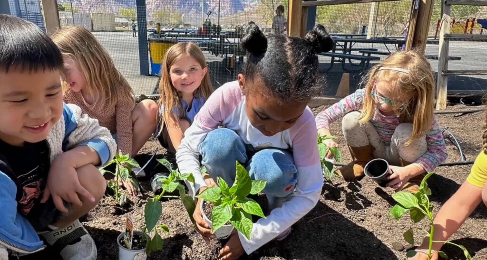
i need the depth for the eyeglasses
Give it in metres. 1.80 m
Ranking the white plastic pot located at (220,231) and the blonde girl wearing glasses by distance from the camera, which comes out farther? the blonde girl wearing glasses
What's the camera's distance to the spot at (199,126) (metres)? 1.60 m
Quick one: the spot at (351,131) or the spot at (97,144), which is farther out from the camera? the spot at (351,131)
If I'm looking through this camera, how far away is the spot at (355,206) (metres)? 1.81 m
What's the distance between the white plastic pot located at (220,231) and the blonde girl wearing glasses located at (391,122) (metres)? 1.00 m
